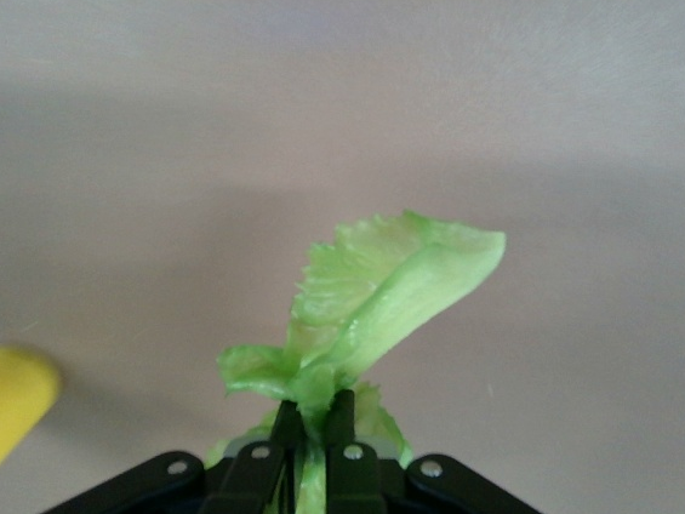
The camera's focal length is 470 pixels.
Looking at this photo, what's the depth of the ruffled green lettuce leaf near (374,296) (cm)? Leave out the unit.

15

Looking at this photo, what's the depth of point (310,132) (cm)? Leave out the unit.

21

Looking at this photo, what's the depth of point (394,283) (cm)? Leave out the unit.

14

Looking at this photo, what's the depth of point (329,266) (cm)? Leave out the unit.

15

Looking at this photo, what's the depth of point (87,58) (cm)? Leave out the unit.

20

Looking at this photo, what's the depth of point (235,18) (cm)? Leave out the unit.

20

